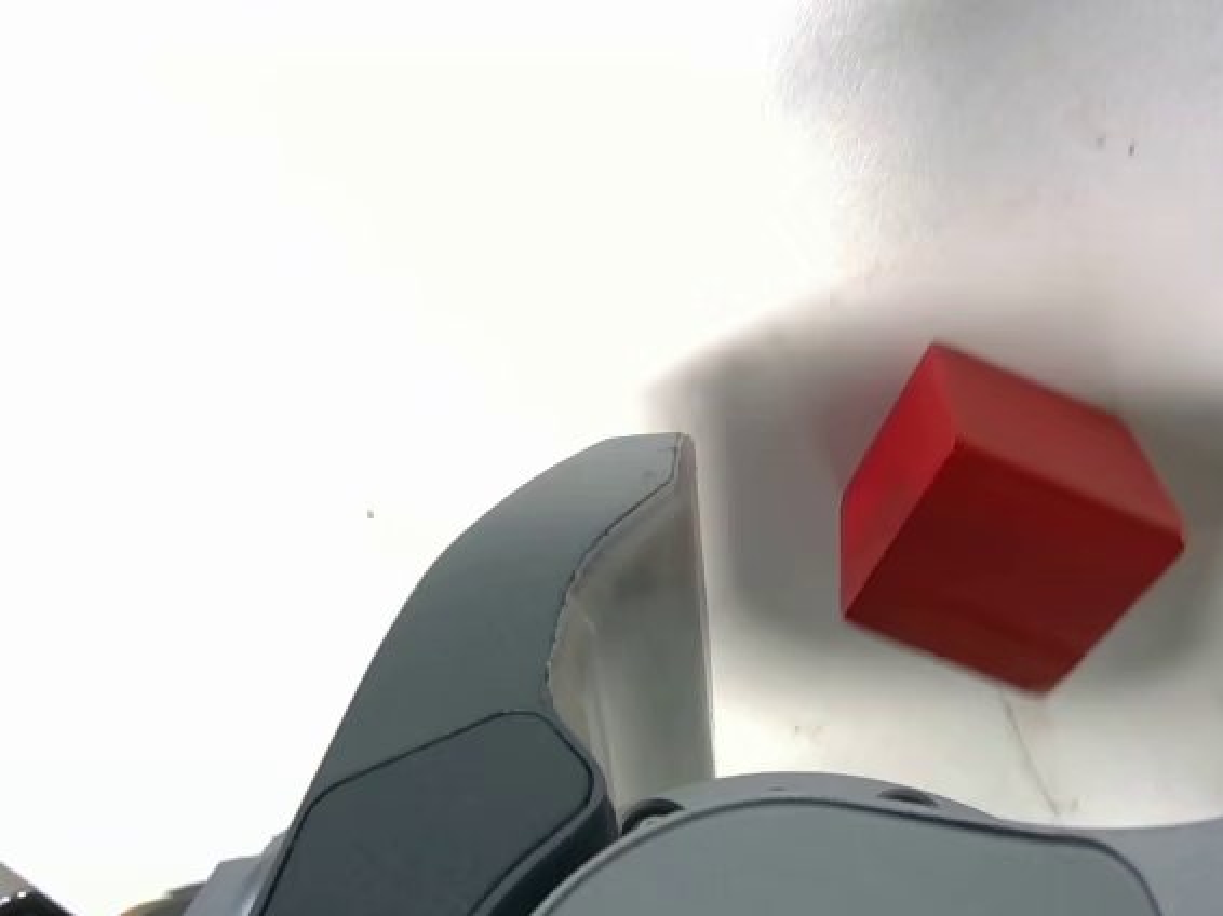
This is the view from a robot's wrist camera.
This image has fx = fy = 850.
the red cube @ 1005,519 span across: 5.5 centimetres.
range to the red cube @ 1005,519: 12.8 centimetres.
